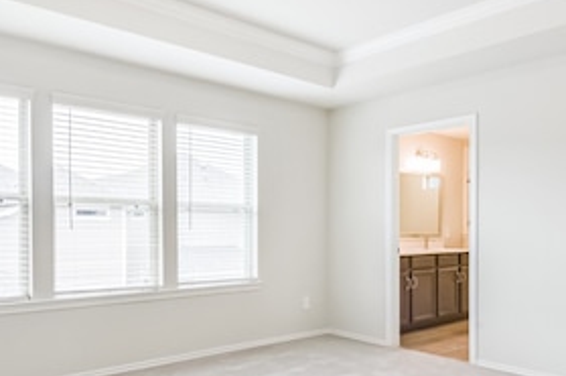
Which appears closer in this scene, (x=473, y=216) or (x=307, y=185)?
(x=473, y=216)

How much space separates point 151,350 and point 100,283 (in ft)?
2.29

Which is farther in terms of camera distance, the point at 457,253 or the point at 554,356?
the point at 457,253

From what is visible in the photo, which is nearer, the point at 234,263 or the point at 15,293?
the point at 15,293

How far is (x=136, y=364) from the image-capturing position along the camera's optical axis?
414cm

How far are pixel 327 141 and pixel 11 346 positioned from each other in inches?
142

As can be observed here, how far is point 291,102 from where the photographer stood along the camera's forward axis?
5473mm

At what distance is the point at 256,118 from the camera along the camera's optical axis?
17.0ft

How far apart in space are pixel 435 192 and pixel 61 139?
4976 millimetres

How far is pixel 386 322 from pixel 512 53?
8.49 ft

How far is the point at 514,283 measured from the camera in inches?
171

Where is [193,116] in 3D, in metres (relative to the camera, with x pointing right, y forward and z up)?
(-0.77, 4.68, 0.59)

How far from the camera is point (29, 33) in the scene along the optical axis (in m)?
3.60

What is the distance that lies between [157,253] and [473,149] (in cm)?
272

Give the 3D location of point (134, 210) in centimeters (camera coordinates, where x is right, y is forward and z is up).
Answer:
(-118, 428, -19)

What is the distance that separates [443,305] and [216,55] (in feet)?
13.0

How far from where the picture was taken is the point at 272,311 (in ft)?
17.1

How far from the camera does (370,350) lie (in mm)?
4906

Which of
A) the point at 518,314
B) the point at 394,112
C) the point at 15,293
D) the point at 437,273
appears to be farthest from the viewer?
the point at 437,273

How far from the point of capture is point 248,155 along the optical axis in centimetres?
517

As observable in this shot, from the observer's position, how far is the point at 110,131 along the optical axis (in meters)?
4.17

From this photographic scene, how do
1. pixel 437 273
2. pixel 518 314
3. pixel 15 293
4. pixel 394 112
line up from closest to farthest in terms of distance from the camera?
pixel 15 293 < pixel 518 314 < pixel 394 112 < pixel 437 273

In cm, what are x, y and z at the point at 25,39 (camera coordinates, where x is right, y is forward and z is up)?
(-176, 371, 100)
